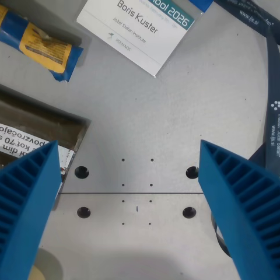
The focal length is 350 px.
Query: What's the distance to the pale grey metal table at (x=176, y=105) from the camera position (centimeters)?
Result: It's roughly 41.1 cm from the lens.
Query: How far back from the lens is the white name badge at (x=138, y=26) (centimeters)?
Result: It's about 37.4 cm away.
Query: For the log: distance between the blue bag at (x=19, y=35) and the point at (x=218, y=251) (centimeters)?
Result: Somewhere around 37.7 cm.
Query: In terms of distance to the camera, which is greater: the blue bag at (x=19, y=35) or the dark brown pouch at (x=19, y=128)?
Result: Farther: the dark brown pouch
